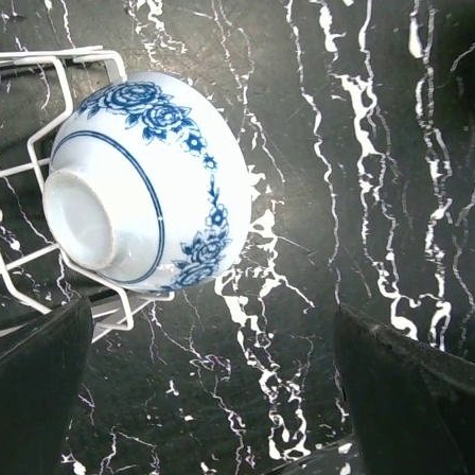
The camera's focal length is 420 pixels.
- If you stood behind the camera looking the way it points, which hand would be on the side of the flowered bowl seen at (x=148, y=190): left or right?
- left
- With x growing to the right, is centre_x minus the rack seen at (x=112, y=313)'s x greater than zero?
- yes
